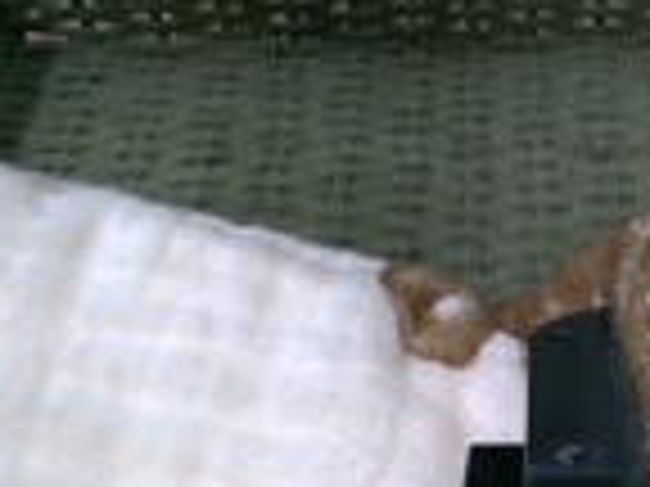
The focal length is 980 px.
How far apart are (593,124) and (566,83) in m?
0.024

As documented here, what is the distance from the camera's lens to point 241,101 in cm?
40.5

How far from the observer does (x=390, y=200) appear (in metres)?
0.367

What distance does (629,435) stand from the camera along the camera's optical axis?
7.5cm

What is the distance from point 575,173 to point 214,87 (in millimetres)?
147

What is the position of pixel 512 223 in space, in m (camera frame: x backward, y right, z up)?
(-0.353, 0.068, 0.008)

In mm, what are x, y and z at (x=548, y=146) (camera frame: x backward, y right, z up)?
(-373, 86, 38)

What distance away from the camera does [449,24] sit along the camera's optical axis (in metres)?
0.403

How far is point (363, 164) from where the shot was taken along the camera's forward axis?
14.93 inches

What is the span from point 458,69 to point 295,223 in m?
0.097

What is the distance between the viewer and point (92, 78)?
0.421 m

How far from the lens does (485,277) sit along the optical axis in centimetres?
34.0

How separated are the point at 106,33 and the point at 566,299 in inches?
14.17

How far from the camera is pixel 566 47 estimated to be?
0.403 metres

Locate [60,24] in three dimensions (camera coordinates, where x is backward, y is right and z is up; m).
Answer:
(-0.425, -0.099, 0.085)

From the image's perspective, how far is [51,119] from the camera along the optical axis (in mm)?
410
